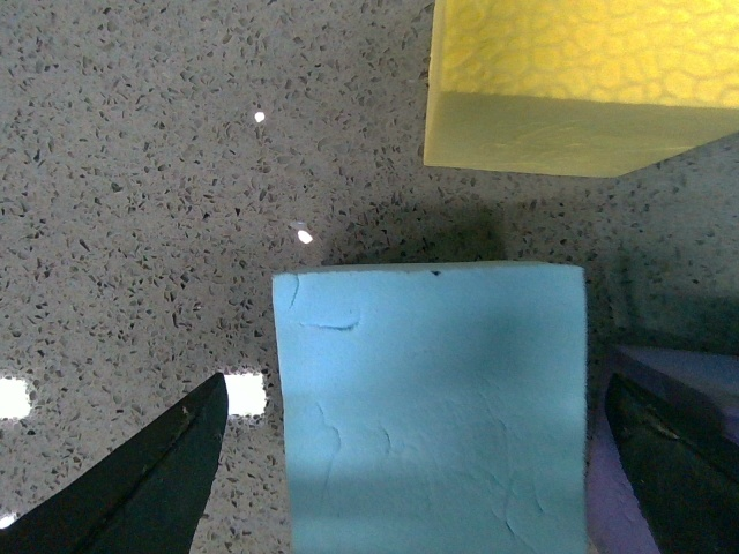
(1) What horizontal-and-vertical displacement aligns the gripper with the yellow cube?
A. 19 mm to the right / 61 mm up
B. 19 mm to the right / 61 mm down
Solution: A.
